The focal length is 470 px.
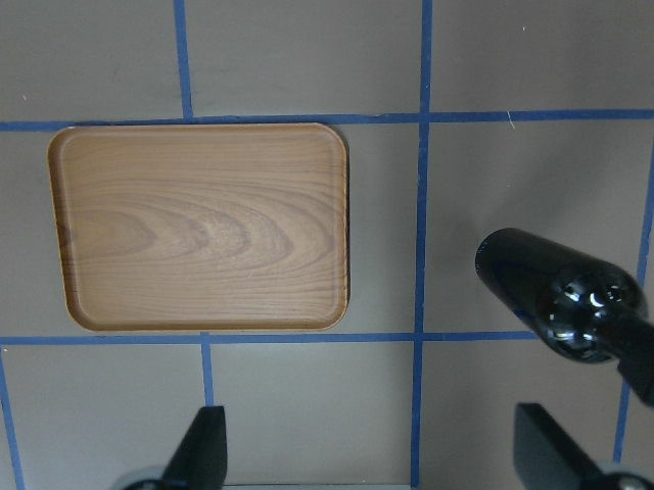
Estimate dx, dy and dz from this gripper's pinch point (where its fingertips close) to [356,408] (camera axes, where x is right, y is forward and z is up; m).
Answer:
(0.017, 0.392, -0.134)

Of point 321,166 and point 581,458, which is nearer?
point 581,458

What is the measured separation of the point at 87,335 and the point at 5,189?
0.180 meters

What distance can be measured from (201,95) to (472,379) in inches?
16.89

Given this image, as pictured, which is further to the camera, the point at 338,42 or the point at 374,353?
the point at 374,353

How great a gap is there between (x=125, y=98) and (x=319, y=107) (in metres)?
0.198

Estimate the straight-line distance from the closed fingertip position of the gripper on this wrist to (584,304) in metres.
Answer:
0.208

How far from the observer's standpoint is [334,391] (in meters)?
0.548

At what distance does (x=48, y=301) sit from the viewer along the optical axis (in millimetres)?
527

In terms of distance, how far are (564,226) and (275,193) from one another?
1.016 ft

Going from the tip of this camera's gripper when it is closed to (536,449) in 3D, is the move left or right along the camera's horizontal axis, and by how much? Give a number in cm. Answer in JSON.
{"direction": "right", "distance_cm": 4.5}

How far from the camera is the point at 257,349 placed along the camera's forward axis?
53.7 centimetres

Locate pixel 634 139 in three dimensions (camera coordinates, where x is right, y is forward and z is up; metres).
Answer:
(0.311, 0.484, 0.108)

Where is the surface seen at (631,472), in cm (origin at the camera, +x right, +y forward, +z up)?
(36.1, 56.6, -27.5)

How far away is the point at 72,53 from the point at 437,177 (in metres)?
0.391

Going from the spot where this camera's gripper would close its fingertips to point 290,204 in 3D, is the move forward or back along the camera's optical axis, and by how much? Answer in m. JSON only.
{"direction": "forward", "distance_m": 0.340}

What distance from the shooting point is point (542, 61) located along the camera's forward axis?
0.469 metres

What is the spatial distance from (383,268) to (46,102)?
0.390 m

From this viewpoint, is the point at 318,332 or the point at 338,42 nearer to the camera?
the point at 338,42

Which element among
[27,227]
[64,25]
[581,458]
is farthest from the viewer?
[27,227]

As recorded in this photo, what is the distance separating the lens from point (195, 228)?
1.664 feet

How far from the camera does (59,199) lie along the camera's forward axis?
50.1 cm

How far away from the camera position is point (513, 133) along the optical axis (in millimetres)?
484

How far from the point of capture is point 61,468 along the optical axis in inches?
22.58

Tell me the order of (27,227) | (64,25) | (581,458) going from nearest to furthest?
(581,458), (64,25), (27,227)

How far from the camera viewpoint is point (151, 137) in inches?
19.20

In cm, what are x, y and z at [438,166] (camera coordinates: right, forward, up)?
(11.2, 49.2, 8.1)
